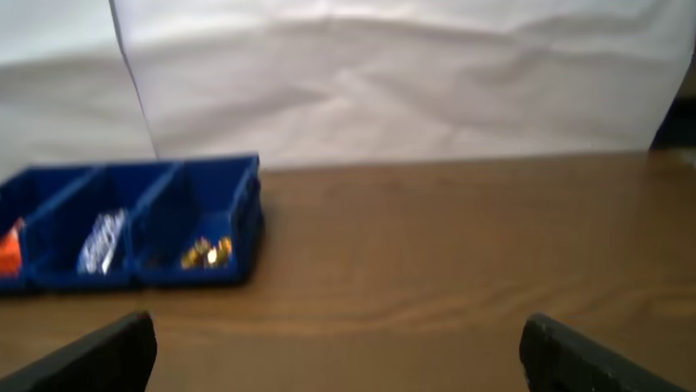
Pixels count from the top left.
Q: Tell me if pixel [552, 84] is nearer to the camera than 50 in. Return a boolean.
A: True
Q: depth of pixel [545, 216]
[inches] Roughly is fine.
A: 19 in
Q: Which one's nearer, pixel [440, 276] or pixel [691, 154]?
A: Pixel [440, 276]
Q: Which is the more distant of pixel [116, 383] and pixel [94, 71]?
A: Pixel [94, 71]
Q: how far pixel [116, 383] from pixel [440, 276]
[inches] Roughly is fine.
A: 13 in
